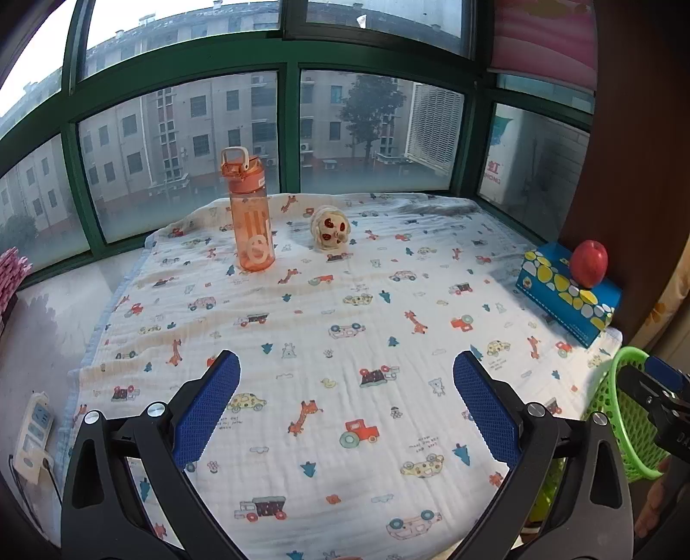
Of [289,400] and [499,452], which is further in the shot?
[289,400]

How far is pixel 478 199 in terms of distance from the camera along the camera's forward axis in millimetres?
874

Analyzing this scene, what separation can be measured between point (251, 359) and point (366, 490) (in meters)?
0.226

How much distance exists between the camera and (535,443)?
0.049 meters

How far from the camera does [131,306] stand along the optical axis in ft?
1.284

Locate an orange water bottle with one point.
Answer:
[249, 216]

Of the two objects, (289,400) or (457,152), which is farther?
(457,152)

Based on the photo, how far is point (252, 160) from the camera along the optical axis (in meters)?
0.386

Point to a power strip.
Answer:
(34, 430)

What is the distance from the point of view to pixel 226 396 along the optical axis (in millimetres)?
94

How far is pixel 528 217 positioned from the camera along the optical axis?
3.306 ft

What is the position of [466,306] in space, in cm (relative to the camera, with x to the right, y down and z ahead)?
(21.2, 5.0, 43.9)

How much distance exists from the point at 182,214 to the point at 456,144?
0.908 m

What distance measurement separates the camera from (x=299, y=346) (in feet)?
1.187

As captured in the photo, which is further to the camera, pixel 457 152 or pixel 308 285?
pixel 457 152

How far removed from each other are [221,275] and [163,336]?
17.3 cm

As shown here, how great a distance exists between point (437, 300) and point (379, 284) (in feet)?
0.355

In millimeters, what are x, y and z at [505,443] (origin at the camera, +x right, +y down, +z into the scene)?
(51, 53, 61)

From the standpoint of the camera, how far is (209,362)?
1.071 feet
